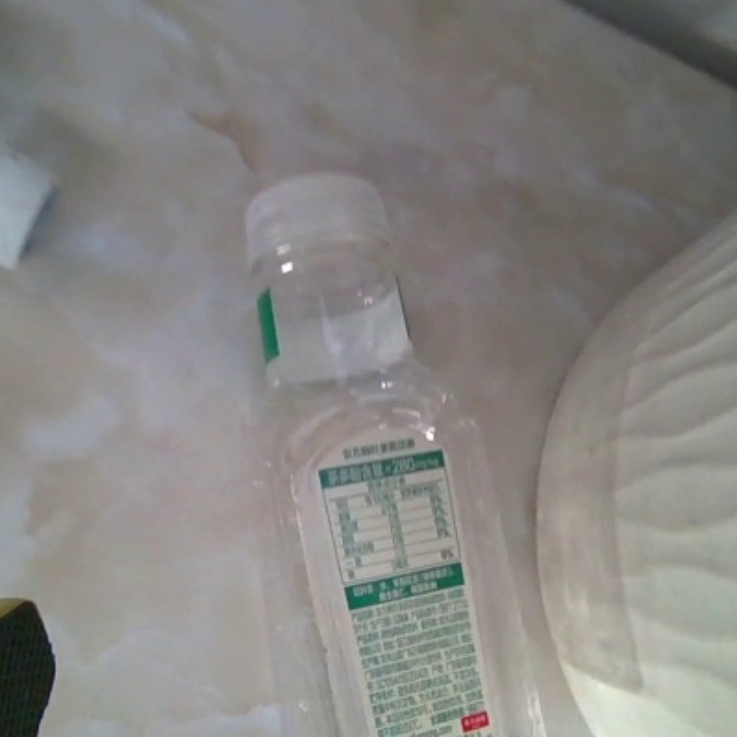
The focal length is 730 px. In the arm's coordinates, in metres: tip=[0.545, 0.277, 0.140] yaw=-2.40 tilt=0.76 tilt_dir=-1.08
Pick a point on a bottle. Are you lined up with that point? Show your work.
Bottle: pixel (408, 689)
Where the gripper would land if lowered vertically: (332, 608)
Gap right in the picture ≈ 0.016 m
Gap up in the picture ≈ -0.016 m
Picture right, in the arm's axes = (cos(yaw), sin(yaw)) = (cos(-2.40), sin(-2.40)) = (-0.737, -0.675)
Picture up, in the arm's axes = (-sin(yaw), cos(yaw)) = (0.675, -0.737)
Move = gap right × picture right + gap up × picture up = 0.016 × (-0.737, -0.675) + (-0.016) × (0.675, -0.737) = (-0.023, 0.001) m
Goal = tip + move = (0.545, 0.277) + (-0.023, 0.001) = (0.522, 0.278) m
Length of the move = √((-0.023)² + 0.001²) = 0.023 m
Lined up (within 0.02 m)? 0.023 ≥ 0.02, so no
